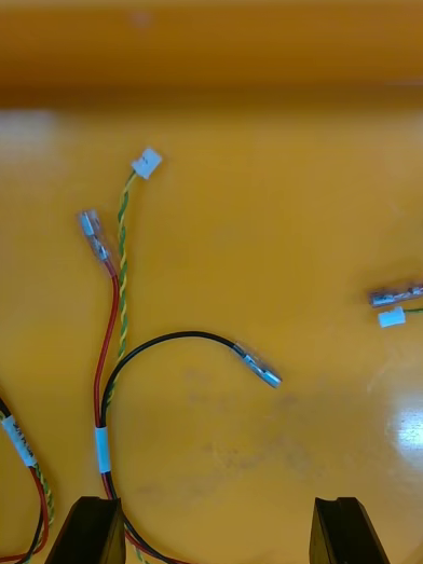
Q: Where along the depth axis is the spot at pixel <226, 336>, counting from the camera?
1. 8.9 inches
2. 6.1 inches
3. 13.0 inches
4. 18.9 inches
A: 2. 6.1 inches
Q: What margin of depth does the spot at pixel <92, 361> have over the spot at pixel <22, 122>?
1. 1.0 inches
2. 0.5 inches
3. 2.1 inches
A: 1. 1.0 inches
Q: How long would a straight line from the spot at pixel <244, 366> to the spot at pixel <22, 122> be?
1. 8.5 inches
2. 4.3 inches
3. 16.7 inches
A: 2. 4.3 inches
Q: Is the spot at pixel <163, 328> less than 4 inches out from the lens?
1. No
2. Yes
A: 1. No
Q: I'd like the distance from the camera to the spot at pixel <196, 284>.
1. 5.8 inches
2. 9.2 inches
3. 3.7 inches
A: 1. 5.8 inches
